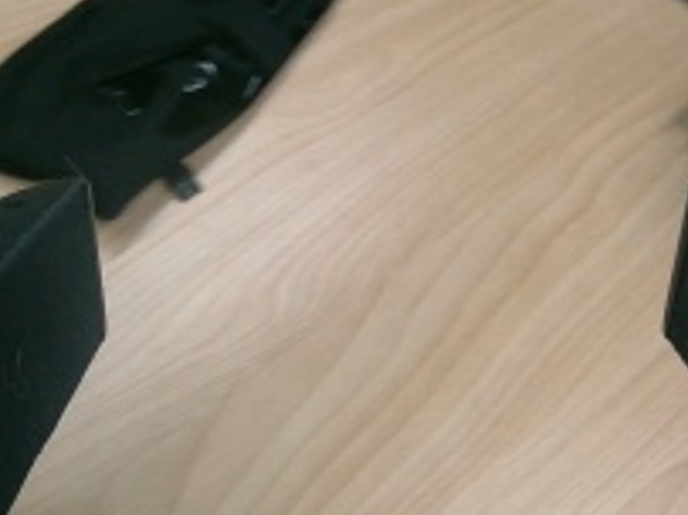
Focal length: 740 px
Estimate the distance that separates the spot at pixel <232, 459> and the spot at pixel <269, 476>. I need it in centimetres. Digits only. 1.5
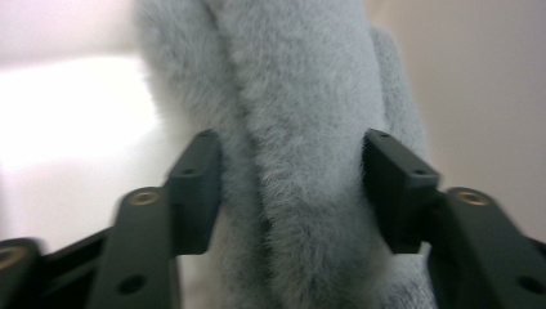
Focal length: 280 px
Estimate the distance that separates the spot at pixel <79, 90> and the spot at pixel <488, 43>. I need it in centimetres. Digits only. 30.3
